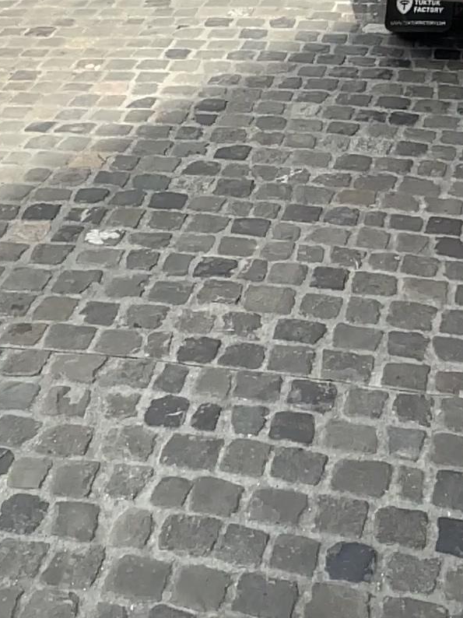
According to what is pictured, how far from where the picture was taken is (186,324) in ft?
8.54

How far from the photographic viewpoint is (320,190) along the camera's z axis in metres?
3.10

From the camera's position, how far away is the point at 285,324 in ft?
8.51

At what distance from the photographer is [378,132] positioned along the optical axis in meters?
3.38

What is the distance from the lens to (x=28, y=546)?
2.07m

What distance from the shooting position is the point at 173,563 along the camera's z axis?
203 centimetres

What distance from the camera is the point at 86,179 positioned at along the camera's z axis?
3.20m

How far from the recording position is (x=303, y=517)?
2116 millimetres

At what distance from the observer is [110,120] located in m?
3.51
